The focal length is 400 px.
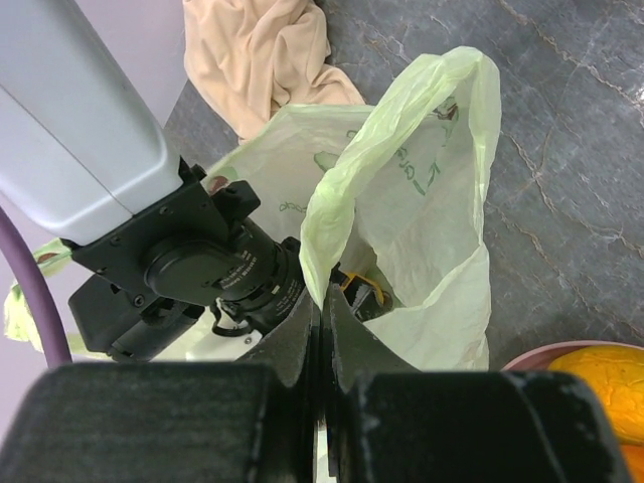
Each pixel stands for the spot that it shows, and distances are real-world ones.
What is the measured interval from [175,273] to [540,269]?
275 millimetres

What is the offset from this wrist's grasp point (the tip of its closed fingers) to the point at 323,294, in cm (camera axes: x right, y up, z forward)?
(0.0, 0.2, -2.2)

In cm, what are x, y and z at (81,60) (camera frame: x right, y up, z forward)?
(-7.1, 5.2, 11.2)

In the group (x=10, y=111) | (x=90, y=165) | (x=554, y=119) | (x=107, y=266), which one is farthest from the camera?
(x=554, y=119)

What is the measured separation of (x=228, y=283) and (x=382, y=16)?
0.298m

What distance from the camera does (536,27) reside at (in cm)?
28.8

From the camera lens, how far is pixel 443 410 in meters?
0.031

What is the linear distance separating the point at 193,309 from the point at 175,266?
0.268ft

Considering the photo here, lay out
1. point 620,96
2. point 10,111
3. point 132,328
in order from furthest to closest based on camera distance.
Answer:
point 620,96, point 132,328, point 10,111

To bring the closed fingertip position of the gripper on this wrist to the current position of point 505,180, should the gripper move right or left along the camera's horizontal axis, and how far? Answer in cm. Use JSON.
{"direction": "right", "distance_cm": 14.6}

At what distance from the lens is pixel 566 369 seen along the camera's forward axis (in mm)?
253

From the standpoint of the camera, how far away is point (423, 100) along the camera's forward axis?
13.0 cm

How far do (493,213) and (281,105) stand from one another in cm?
26.5

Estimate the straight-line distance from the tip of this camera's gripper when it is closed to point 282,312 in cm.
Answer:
12.2

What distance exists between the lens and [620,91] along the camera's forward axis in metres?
0.262

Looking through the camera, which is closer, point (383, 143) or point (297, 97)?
point (383, 143)

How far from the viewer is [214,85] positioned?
18.79 inches

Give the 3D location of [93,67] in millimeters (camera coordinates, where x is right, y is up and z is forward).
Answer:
(-70, 52, 115)

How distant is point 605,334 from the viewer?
0.290 metres

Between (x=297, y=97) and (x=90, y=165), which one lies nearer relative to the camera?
(x=90, y=165)

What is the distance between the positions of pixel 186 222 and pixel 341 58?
0.998 ft

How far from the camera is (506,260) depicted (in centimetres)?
32.9

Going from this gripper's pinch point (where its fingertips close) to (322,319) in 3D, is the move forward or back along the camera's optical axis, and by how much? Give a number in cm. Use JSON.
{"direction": "back", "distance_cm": 4.2}

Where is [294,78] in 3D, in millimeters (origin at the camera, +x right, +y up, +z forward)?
(-36, 177, 423)

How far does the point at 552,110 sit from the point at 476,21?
96 millimetres

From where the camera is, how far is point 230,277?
0.704 feet
